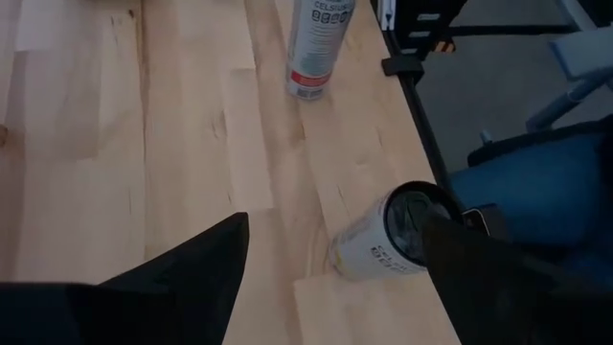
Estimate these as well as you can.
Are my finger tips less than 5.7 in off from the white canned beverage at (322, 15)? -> no
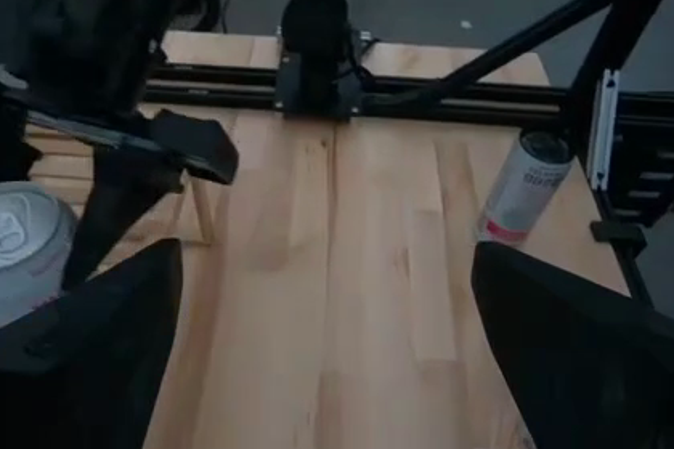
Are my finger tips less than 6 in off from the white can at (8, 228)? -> no
